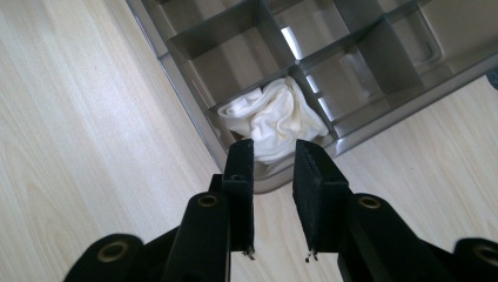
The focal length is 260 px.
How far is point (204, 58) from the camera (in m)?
0.235
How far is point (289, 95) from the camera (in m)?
0.205
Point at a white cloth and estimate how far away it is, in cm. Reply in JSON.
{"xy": [270, 115], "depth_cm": 20.1}
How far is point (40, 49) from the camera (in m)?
0.234
